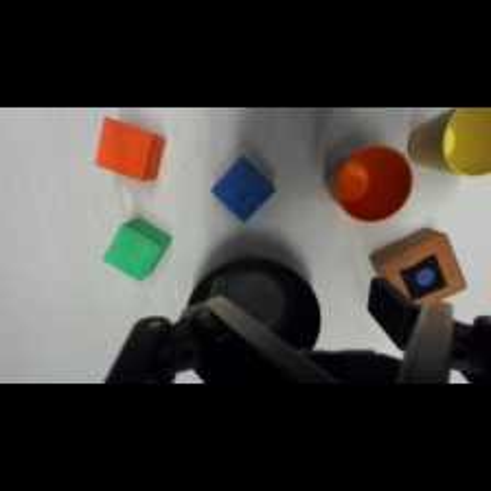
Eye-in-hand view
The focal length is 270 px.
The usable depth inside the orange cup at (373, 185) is 7.5 centimetres.
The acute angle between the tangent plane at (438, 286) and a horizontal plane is 4 deg.
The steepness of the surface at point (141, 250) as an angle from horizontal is 2 deg.
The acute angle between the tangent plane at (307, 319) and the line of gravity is 24 deg.
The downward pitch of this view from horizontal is 76 deg.
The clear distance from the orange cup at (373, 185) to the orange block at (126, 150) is 19.7 centimetres.
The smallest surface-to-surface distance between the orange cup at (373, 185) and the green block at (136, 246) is 20.6 centimetres.
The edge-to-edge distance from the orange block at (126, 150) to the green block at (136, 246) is 5.4 centimetres.
